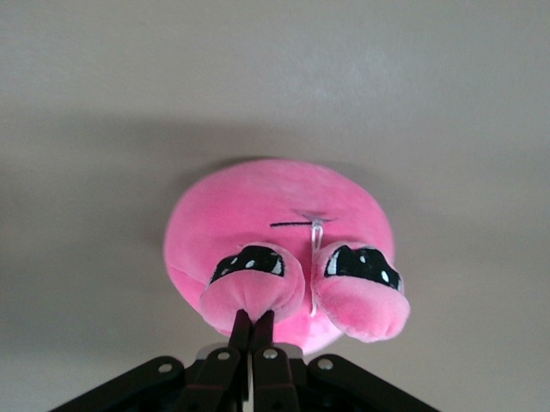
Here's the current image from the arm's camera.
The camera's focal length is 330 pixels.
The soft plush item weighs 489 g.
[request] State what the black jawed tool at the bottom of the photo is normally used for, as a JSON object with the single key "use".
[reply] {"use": "gripping and picking up objects"}
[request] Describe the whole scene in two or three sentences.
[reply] A soft pink plush with two rounded bumps, each with a black and white patch, rests on a plain greyish surface. The black jaws of a gripper reach in from the bottom of the photo, close to the plush. The surface around it is otherwise empty, with soft shadows on it.
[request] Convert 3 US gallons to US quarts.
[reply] 3 US gallons is 12 US quarts.
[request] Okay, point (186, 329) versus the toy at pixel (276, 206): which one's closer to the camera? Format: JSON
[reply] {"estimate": "toy at pixel (276, 206)"}
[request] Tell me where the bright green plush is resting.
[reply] The plush is pink, not green, and it's resting on a plain greyish surface.
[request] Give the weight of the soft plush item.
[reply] 489 g
